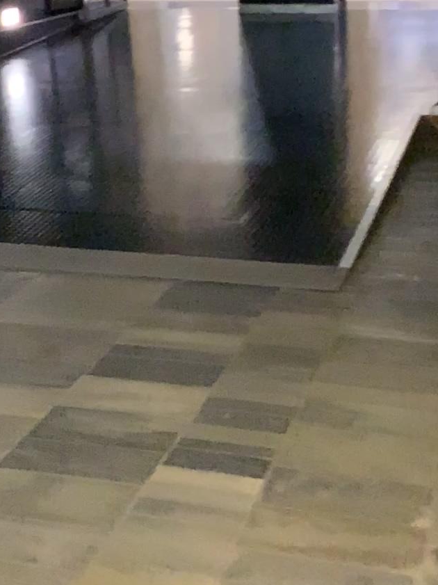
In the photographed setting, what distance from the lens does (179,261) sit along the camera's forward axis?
480 cm

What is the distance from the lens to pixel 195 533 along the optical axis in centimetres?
282

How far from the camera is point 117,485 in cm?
304

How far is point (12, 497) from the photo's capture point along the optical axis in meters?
2.99

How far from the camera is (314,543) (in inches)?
109

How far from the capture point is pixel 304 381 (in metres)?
3.65

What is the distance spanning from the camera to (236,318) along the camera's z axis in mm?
4181
